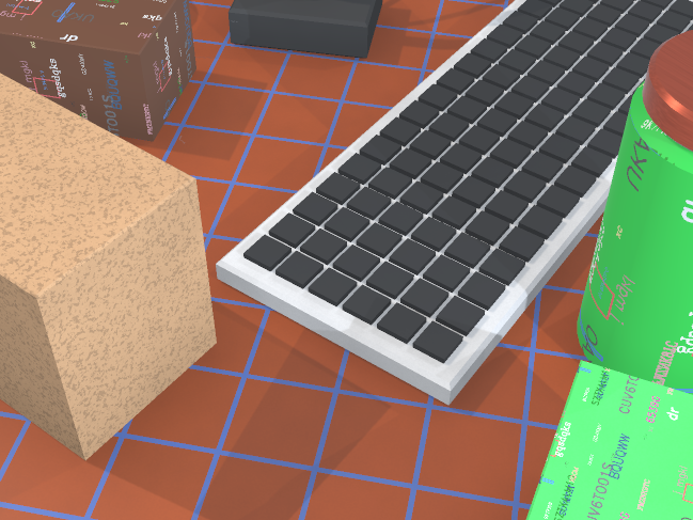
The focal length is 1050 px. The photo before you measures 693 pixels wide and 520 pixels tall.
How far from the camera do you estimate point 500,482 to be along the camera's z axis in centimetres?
42.6

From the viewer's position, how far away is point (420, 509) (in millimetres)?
417

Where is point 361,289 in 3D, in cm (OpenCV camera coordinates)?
(0.7, 1.4, 47.9)

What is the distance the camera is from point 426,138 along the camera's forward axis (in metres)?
0.56

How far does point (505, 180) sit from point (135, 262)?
0.22m

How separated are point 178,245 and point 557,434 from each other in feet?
0.55

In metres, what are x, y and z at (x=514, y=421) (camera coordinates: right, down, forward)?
(0.072, 0.069, 0.448)

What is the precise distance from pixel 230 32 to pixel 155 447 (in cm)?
29.7

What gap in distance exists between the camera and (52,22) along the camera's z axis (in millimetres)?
558

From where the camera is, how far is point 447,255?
0.50m

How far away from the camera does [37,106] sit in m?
0.44

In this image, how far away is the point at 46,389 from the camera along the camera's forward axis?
41.0 centimetres

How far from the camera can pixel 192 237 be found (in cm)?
42.4

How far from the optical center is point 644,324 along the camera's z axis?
42.2cm

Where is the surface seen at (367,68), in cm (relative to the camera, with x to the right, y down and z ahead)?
(1.3, -11.5, 63.1)
